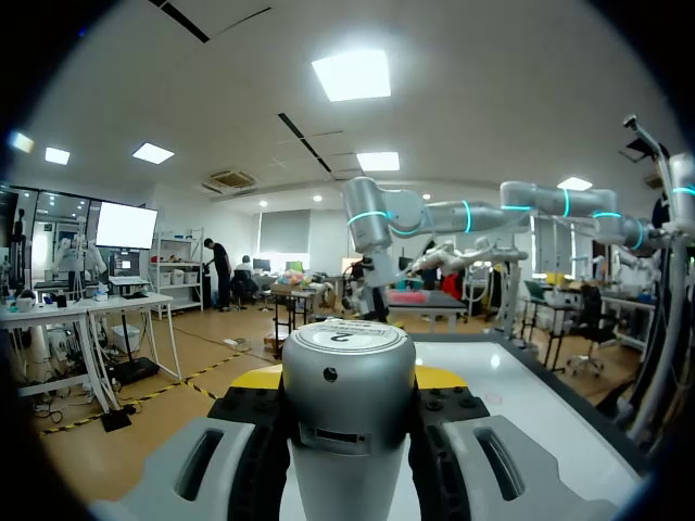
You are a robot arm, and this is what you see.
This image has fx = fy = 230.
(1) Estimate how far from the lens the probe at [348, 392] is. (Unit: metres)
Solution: 0.07 metres
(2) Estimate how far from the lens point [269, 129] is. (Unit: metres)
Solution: 2.25 metres
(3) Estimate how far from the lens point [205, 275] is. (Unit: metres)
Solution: 4.35 metres
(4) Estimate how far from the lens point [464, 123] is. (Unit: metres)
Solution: 2.00 metres
